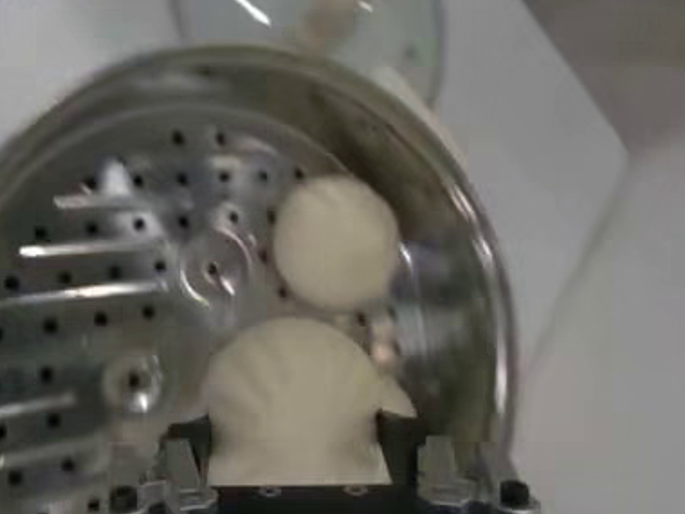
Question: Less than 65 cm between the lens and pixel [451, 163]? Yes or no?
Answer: Yes.

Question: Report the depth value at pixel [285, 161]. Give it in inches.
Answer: Depth: 14.0 in.

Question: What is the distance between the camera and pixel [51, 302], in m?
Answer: 0.274 m.

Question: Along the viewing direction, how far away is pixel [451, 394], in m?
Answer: 0.362 m or so.

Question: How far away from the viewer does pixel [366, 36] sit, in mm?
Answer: It's 589 mm away.

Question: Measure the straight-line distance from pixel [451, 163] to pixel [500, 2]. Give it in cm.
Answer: About 44.5 cm, straight-line.

